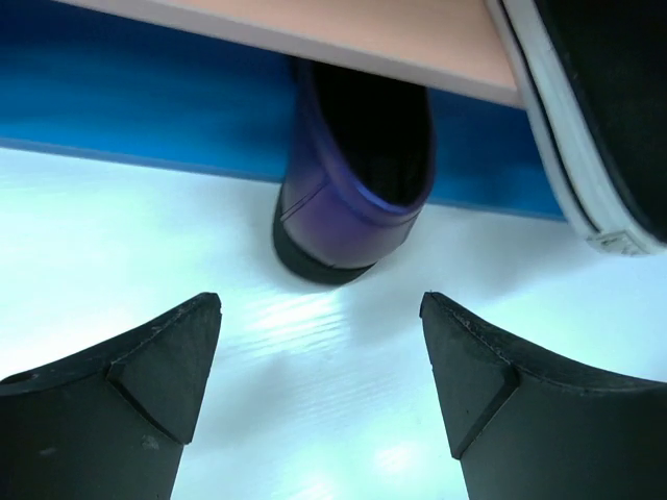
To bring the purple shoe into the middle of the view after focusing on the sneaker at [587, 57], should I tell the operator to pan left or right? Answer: left
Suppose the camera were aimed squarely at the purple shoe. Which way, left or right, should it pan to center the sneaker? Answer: right
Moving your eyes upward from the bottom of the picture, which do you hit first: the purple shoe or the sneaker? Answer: the purple shoe
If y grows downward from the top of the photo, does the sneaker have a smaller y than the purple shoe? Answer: yes
